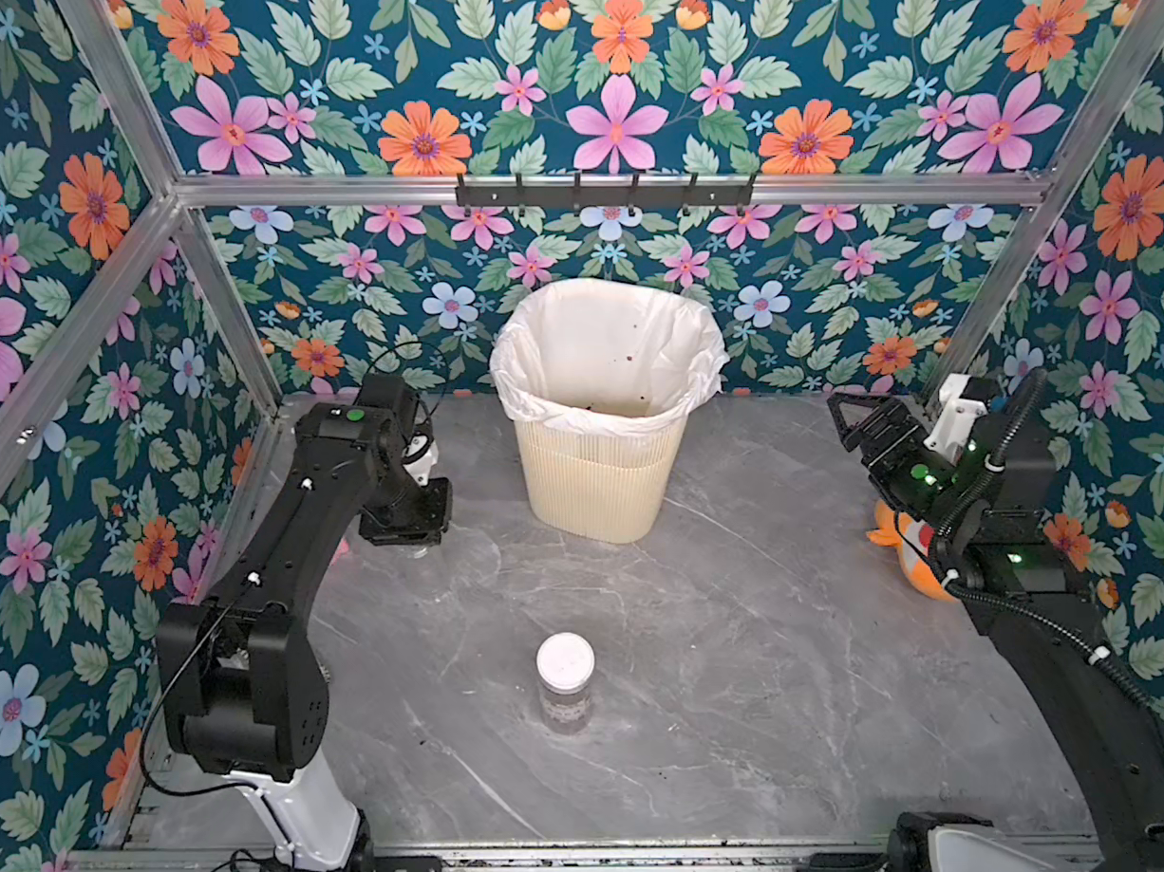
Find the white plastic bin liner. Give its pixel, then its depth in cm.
(592, 355), 98.7 cm
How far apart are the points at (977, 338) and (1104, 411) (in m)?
0.28
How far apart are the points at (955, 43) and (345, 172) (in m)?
0.78
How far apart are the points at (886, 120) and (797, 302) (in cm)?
29.5
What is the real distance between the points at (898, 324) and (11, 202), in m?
1.19
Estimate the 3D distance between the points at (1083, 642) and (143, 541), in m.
1.03
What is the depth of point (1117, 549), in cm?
87.5
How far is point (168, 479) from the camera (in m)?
0.98
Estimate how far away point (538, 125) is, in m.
0.90
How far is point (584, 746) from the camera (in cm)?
86.0
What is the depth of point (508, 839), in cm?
80.0
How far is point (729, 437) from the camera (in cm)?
117.5
